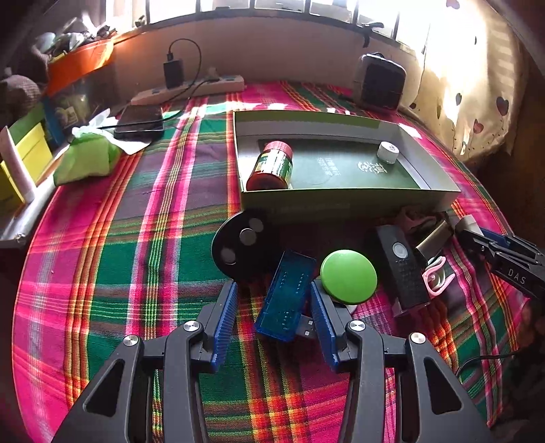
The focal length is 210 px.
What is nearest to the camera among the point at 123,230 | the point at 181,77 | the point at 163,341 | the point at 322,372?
the point at 163,341

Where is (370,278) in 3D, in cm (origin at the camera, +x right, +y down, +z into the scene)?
(5.4, 2.6, 10.5)

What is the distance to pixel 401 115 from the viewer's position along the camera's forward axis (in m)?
0.418

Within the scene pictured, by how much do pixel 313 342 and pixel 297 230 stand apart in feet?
0.268

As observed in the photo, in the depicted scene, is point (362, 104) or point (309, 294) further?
point (362, 104)

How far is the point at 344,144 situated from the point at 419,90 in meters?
0.524

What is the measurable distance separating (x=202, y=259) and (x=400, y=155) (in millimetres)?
292

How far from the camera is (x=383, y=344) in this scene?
0.064 metres

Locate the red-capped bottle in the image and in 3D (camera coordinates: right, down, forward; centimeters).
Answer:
[273, 167], at (0.1, -4.7, 14.9)

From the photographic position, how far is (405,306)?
103 millimetres

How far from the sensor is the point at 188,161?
20.7cm

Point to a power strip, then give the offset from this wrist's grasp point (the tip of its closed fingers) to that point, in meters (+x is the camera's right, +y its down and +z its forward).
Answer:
(191, 90), offset (-0.169, -0.330, 0.213)

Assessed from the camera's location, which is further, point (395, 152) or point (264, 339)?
point (395, 152)

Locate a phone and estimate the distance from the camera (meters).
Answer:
(140, 118), 0.245 meters

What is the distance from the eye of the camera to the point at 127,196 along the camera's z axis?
172 mm

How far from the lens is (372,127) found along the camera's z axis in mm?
250

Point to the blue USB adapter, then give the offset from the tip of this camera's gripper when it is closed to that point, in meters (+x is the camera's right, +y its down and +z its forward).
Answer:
(286,296), offset (0.008, 0.001, -0.018)

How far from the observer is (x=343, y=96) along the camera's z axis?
1.336ft

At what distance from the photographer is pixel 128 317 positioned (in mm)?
108

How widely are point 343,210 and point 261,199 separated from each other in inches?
2.60

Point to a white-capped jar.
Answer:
(387, 152)

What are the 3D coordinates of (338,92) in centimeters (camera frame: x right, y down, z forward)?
(17.4, -36.2, 43.9)
